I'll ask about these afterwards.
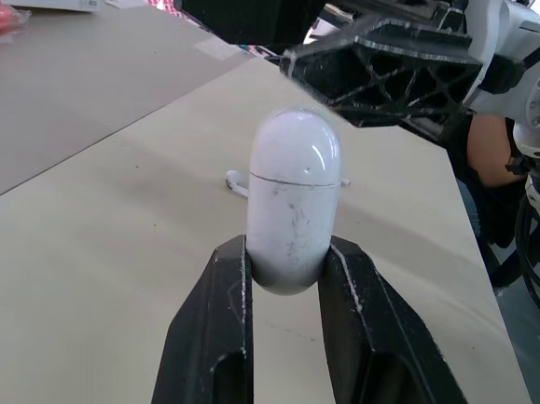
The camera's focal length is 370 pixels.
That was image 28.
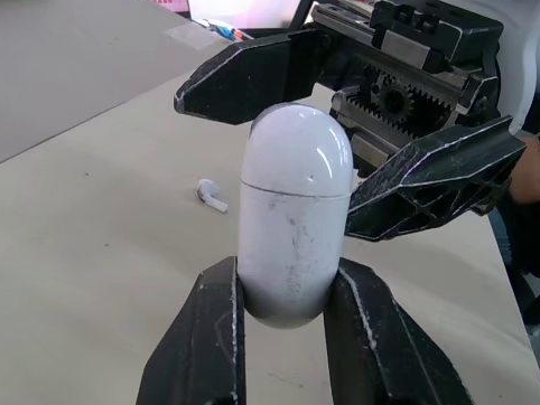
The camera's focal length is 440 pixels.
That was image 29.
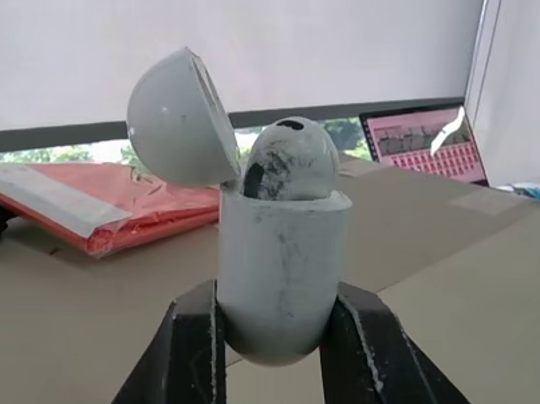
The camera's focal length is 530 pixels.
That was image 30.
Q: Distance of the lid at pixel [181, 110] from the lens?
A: around 7.8 centimetres
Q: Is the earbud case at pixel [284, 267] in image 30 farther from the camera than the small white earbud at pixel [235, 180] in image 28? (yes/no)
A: no
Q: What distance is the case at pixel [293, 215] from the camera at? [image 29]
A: around 8.0 centimetres
